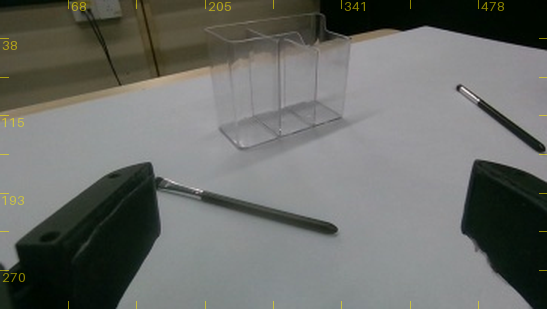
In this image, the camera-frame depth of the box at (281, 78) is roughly 11 in.
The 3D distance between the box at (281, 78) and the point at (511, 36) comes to 43 in.
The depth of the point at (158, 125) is 14 in.
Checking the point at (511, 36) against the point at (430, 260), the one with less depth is the point at (430, 260).
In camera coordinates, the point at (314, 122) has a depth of 13 in.
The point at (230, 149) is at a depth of 12 in.
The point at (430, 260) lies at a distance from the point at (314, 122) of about 7 in.
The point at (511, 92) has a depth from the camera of 16 in.
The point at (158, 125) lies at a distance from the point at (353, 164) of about 8 in.
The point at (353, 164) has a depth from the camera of 11 in.
